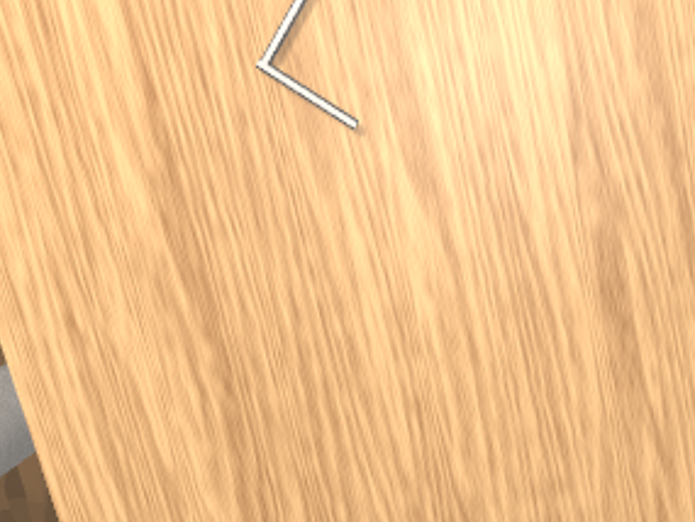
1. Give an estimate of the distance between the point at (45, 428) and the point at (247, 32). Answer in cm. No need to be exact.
13 cm
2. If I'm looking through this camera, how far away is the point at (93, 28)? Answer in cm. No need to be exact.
30 cm
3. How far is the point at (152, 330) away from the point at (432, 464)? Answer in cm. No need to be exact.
9 cm
